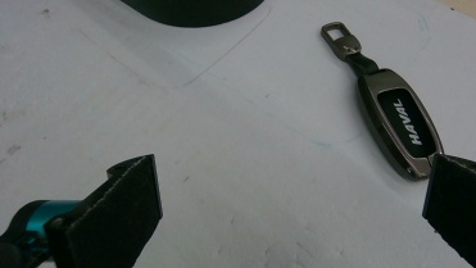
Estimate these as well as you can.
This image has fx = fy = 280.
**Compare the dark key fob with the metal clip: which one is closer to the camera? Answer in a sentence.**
From the camera's viewpoint, the closer of the dark key fob and the metal clip is the dark key fob.

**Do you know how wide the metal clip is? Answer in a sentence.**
The physical width of the metal clip comes out to 0.8 inches.

